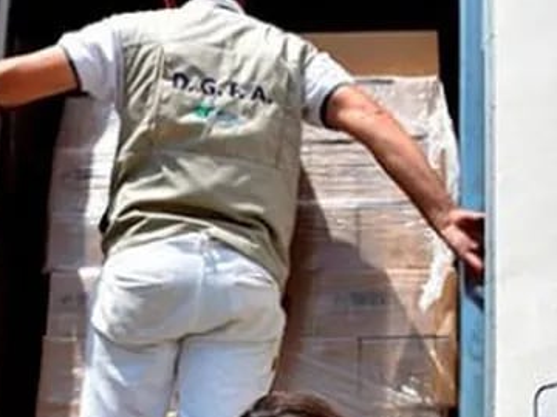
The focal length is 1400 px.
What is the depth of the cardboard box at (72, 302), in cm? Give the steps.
Edges: (71, 270), (71, 338)
True size ≈ 17.8 cm
Apparent size = 338 - 270 = 68 px
Depth = focal length * true size / apparent size = 1400 * 17.8 / 68 = 366.5 cm
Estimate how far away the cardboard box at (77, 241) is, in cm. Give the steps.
Edges: (70, 213), (70, 269)
True size ≈ 14.9 cm
Apparent size = 269 - 213 = 56 px
Depth = focal length * true size / apparent size = 1400 * 14.9 / 56 = 372.5 cm
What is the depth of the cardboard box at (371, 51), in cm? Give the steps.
Edges: (305, 38), (438, 36)
True size ≈ 37.9 cm
Apparent size = sqrt((438 - 305)^2 + (38 - 36)^2) = 133 px
Depth = focal length * true size / apparent size = 1400 * 37.9 / 133 = 398.9 cm
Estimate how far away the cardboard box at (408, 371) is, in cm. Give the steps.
Edges: (358, 371), (456, 371)
True size ≈ 24.3 cm
Apparent size = 456 - 358 = 98 px
Depth = focal length * true size / apparent size = 1400 * 24.3 / 98 = 347.1 cm
